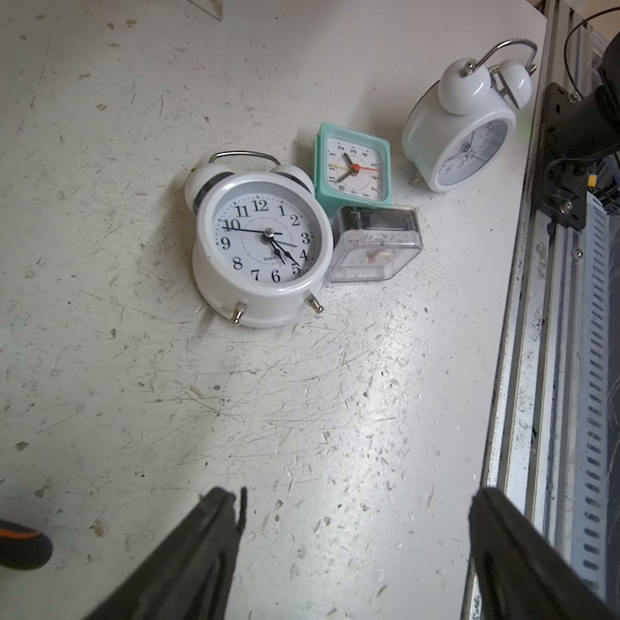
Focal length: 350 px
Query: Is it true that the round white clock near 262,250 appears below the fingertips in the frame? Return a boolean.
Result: False.
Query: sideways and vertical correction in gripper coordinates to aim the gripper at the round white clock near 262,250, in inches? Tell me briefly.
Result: Move 2.2 inches left and 0.9 inches up.
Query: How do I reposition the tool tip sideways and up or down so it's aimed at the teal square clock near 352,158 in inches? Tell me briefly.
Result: Approximately 0.1 inches left and 2.6 inches up.
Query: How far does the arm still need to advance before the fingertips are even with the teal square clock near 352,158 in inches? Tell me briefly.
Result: Roughly 9.0 inches.
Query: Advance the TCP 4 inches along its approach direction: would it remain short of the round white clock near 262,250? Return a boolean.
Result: True
